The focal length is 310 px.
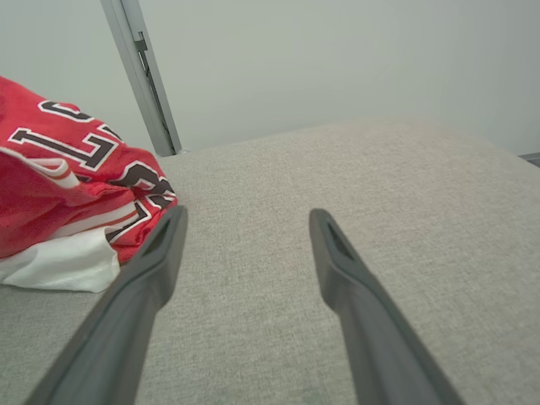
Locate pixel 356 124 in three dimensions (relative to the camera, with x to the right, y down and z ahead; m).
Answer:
(0.120, -0.110, 0.437)

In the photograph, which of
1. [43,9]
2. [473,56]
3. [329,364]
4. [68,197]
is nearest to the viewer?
[329,364]

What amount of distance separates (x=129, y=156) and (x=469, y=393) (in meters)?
0.26

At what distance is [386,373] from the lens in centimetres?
6.2

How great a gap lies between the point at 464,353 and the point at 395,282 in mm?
52

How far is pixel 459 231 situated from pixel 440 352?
0.340ft

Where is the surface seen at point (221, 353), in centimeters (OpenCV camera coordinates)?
(-2.8, 8.7, 17.6)

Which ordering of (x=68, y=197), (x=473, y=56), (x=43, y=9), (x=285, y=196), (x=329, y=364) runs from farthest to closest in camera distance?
(x=473, y=56), (x=43, y=9), (x=285, y=196), (x=68, y=197), (x=329, y=364)

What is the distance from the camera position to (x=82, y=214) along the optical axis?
0.21 metres

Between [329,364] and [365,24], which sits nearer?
[329,364]

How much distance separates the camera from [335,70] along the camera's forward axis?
26.09 inches

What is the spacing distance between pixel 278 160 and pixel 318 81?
39.0cm

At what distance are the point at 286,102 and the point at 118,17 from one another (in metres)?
0.37

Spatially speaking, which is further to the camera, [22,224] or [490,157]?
[490,157]

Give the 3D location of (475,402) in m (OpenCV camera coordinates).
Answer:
(0.098, 0.095, 0.148)

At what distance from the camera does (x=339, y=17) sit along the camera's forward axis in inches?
23.83

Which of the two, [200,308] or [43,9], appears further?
[43,9]

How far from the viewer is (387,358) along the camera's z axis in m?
0.06

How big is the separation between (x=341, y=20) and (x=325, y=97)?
5.95 inches

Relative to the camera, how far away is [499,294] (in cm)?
19.1

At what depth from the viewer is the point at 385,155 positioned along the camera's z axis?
0.34 m

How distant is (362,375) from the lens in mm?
67

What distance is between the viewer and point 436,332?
17.6 centimetres
